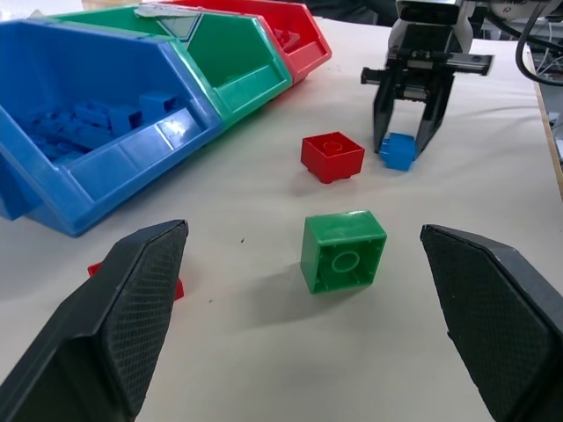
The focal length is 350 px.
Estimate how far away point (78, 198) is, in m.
0.162
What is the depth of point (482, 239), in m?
0.082
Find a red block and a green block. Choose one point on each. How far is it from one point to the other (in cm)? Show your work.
Red block: pixel (331, 156), depth ≈ 22.8 cm
Green block: pixel (343, 243), depth ≈ 15.2 cm
Difference across the image ≈ 5.1 cm
Depth difference = 22.8 - 15.2 = 7.6 cm
Total distance = sqrt(difference across the image^2 + depth difference^2) = sqrt(5.1^2 + 7.6^2) = 9.2 cm
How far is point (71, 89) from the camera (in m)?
0.279
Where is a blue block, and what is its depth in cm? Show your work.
Location: (398, 153)
Edges: (381, 149), (415, 154)
Size in the image = sqrt((415 - 381)^2 + (154 - 149)^2) = 34 px
Actual size ≈ 2.5 cm
Depth = focal length * actual size / size in the image = 350 * 2.5 / 34 = 25.7 cm
